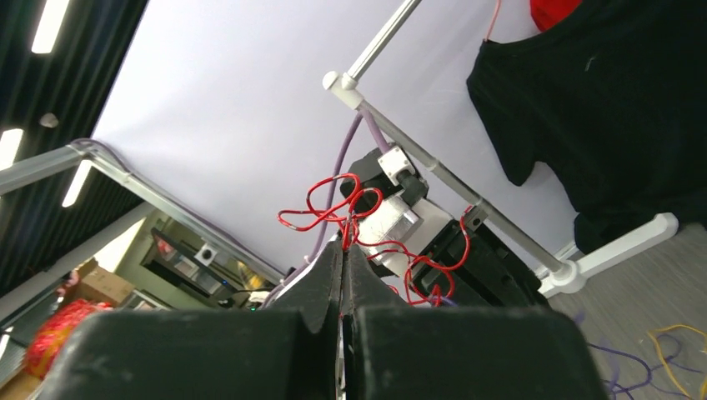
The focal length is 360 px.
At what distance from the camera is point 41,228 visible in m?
3.623

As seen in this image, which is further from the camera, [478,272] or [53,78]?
[53,78]

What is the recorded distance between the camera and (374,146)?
0.745 meters

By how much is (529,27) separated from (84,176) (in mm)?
4413

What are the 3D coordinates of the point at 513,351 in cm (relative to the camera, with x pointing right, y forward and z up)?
(1.5, 3.2, -1.3)

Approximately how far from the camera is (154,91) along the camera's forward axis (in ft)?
2.408

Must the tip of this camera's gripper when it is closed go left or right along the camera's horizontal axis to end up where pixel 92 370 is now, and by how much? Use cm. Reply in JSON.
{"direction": "left", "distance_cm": 1.9}

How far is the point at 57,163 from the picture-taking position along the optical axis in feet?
2.428

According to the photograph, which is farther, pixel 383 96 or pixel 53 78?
pixel 53 78

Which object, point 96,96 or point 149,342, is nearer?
point 149,342

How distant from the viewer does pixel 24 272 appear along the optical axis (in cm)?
371.6

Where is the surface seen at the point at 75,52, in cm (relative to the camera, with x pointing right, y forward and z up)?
(-203.4, 264.9, 113.4)

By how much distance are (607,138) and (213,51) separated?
70.2 cm

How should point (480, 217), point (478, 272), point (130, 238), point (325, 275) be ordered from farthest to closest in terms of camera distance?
point (130, 238) > point (480, 217) > point (478, 272) > point (325, 275)

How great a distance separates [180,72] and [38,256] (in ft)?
14.215

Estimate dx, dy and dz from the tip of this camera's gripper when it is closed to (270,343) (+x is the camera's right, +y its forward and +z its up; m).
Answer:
(-0.004, -0.116, 0.005)

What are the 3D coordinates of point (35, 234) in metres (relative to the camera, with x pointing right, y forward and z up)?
(-3.152, 3.581, -0.302)

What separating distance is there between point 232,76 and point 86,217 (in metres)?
4.458

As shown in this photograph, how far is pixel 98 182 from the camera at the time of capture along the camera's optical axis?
4027mm

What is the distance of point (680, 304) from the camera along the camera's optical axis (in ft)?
1.629

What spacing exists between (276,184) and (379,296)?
73.6cm

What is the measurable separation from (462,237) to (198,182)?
0.708 metres

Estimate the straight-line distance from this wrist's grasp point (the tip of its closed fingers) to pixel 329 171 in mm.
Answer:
631

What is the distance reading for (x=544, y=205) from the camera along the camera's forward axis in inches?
29.96

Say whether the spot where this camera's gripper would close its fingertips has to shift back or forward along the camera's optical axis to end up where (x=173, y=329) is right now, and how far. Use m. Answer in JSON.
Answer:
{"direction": "back", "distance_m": 0.116}

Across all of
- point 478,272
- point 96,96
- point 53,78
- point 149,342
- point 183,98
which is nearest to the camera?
point 149,342

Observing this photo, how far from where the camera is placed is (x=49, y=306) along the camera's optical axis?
147.93 inches
